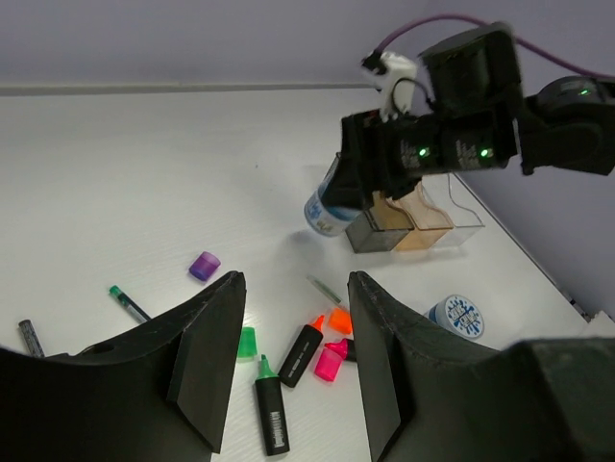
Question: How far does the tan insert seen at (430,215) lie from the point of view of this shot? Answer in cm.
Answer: Approximately 62.2 cm.

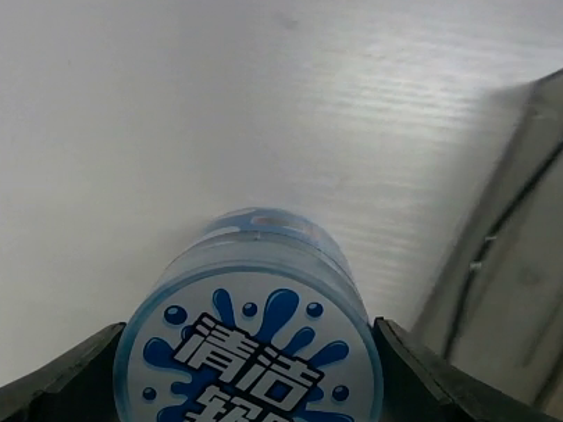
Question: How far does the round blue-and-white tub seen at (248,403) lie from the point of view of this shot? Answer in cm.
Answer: Approximately 12.1 cm.

